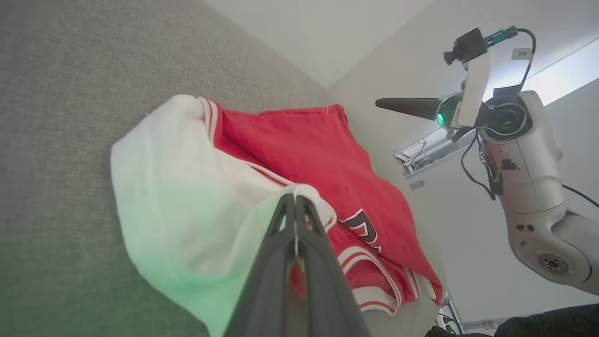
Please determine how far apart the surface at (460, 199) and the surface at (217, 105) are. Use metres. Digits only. 1.33
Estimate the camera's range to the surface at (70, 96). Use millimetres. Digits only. 120
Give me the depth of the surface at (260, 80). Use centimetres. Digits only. 27
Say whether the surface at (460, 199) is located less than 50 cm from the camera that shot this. nope
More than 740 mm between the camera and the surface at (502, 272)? yep
